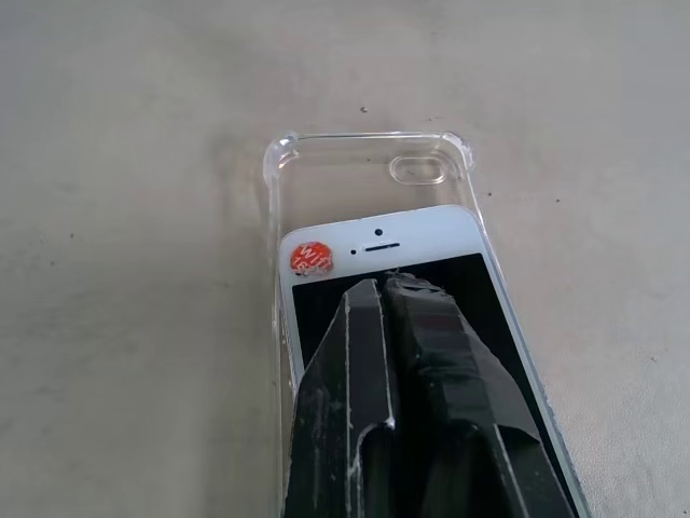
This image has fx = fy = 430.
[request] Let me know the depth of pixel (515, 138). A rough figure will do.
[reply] ~14 centimeters
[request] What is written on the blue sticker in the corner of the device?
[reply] The sticker is red, not blue.
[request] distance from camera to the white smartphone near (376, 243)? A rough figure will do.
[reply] ~11 centimeters
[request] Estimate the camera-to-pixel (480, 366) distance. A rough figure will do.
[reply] ~6 centimeters
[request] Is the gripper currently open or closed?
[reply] The gripper appears to be closed or nearly closed, with its fingertips close together.
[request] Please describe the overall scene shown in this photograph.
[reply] A white smartphone with a dark screen and a round red sticker lies partly over a clear plastic phone case on a plain grey surface. Two black gripper fingers extend from the bottom of the view over the phone. A few small dark specks are scattered on the surface.
